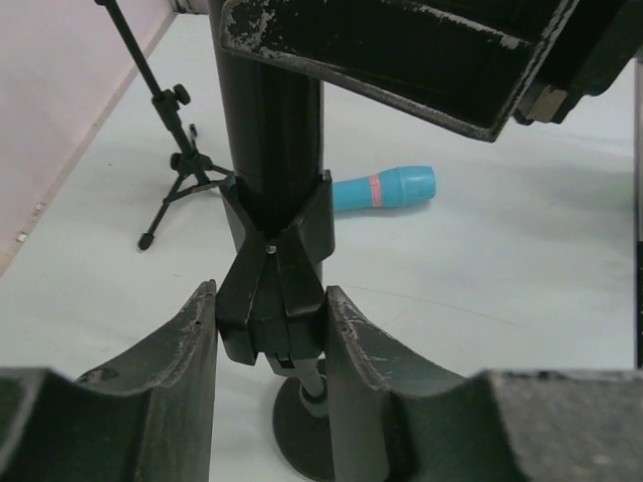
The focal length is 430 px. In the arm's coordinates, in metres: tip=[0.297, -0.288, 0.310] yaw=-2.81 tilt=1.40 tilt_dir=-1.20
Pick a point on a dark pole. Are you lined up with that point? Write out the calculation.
Dark pole: at (270, 95)
Where the gripper would land if lowered straight down: (276, 296)
Gap right in the picture ≈ 0.007 m
Gap up in the picture ≈ 0.053 m
Picture right, in the arm's axes = (cos(yaw), sin(yaw)) = (cos(-2.81), sin(-2.81)) = (-0.946, -0.326)
Picture up, in the arm's axes = (-sin(yaw), cos(yaw)) = (0.326, -0.946)
Move = gap right * picture right + gap up * picture up = 0.007 * (-0.946, -0.326) + 0.053 * (0.326, -0.946) = (0.011, -0.052) m
Goal = tip + move = (0.297, -0.288) + (0.011, -0.052) = (0.308, -0.340) m
Length of the move = sqrt(0.011^2 + (-0.052)^2) = 0.053 m
Lined up (within 0.02 m)? 0.053 >= 0.02, so no
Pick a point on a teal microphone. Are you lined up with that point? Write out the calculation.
Teal microphone: at (398, 188)
Where the gripper would land if lowered straight down: (276, 296)
Gap right in the picture ≈ 0.079 m
Gap up in the picture ≈ 0.231 m
Picture right, in the arm's axes = (cos(yaw), sin(yaw)) = (cos(-2.81), sin(-2.81)) = (-0.946, -0.326)
Picture up, in the arm's axes = (-sin(yaw), cos(yaw)) = (0.326, -0.946)
Move = gap right * picture right + gap up * picture up = 0.079 * (-0.946, -0.326) + 0.231 * (0.326, -0.946) = (0.001, -0.244) m
Goal = tip + move = (0.297, -0.288) + (0.001, -0.244) = (0.298, -0.532) m
Length of the move = sqrt(0.001^2 + (-0.244)^2) = 0.244 m
Lined up (within 0.02 m)? 0.244 >= 0.02, so no
